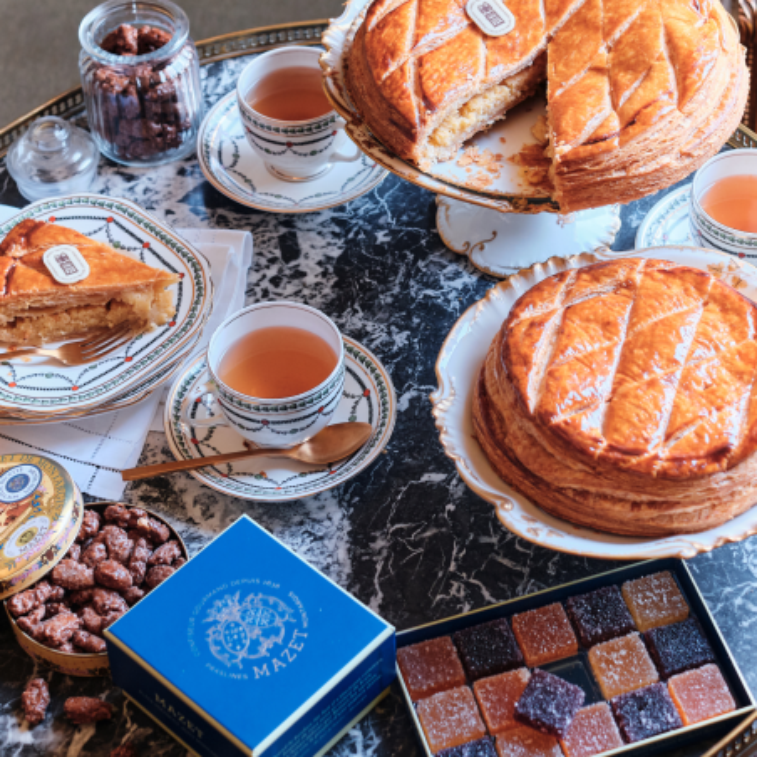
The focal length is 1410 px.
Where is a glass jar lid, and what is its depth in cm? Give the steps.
Position in the image: (52, 159)
Edges: (9, 169), (96, 148)
Span in the image = sqrt((96 - 9)**2 + (169 - 148)**2) = 89 px
True span ~ 6.3 cm
Depth = focal length * true span / span in the image = 1410 * 6.3 / 89 = 99.8 cm
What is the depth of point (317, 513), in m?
0.860
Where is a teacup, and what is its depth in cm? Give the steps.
Position in the image: (270, 411)
Edges: (231, 427), (324, 315)
Span in the image = sqrt((324 - 231)**2 + (427 - 315)**2) = 146 px
True span ~ 8.5 cm
Depth = focal length * true span / span in the image = 1410 * 8.5 / 146 = 82.1 cm
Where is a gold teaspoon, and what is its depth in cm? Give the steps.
Position in the image: (305, 451)
Edges: (121, 474), (369, 437)
Span in the image = sqrt((369 - 121)**2 + (474 - 437)**2) = 251 px
True span ~ 15.2 cm
Depth = focal length * true span / span in the image = 1410 * 15.2 / 251 = 85.4 cm
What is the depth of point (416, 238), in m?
1.000
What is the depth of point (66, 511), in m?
0.789
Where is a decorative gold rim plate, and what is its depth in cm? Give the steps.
Position in the image: (263, 185)
Edges: (198, 146), (360, 196)
Span in the image = sqrt((360 - 198)**2 + (196 - 146)**2) = 170 px
True span ~ 12.2 cm
Depth = focal length * true span / span in the image = 1410 * 12.2 / 170 = 101.2 cm
